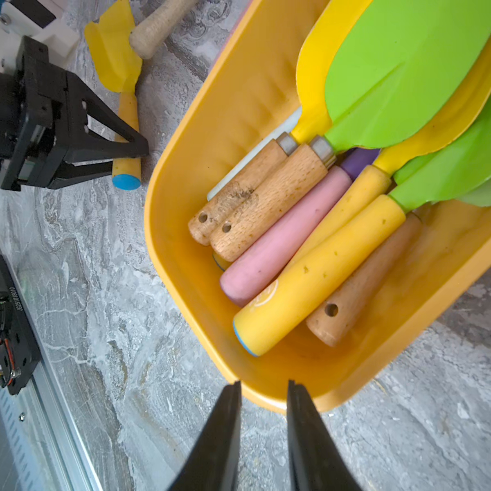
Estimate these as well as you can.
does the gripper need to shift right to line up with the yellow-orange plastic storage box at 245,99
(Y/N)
N

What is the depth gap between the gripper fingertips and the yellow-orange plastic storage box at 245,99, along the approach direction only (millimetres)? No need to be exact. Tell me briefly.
Approx. 141 mm.

